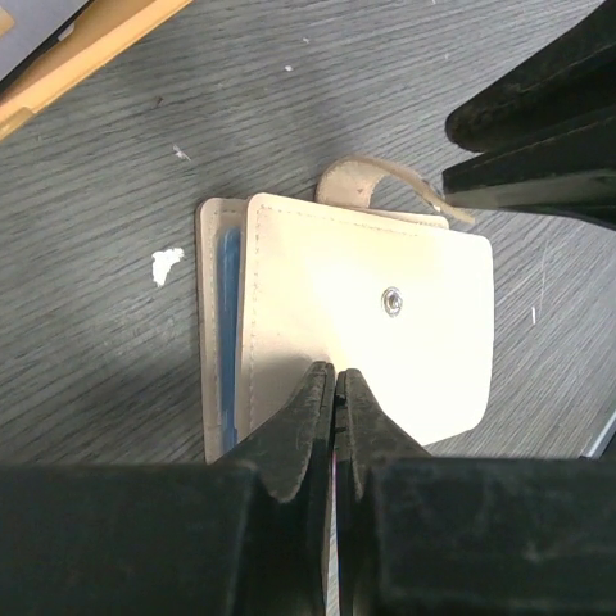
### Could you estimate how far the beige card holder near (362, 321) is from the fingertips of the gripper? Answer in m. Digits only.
0.021

